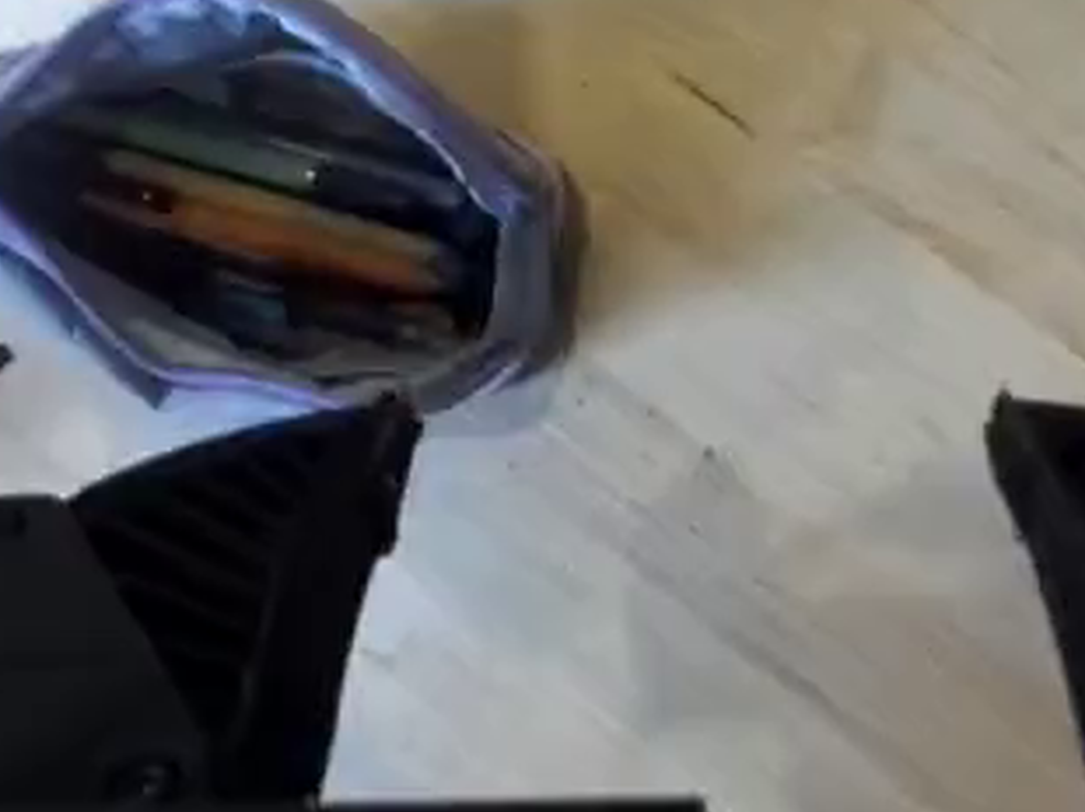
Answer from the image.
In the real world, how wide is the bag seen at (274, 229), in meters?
Around 0.157 meters, I'd say.
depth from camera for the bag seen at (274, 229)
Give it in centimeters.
Around 39.3 centimeters.
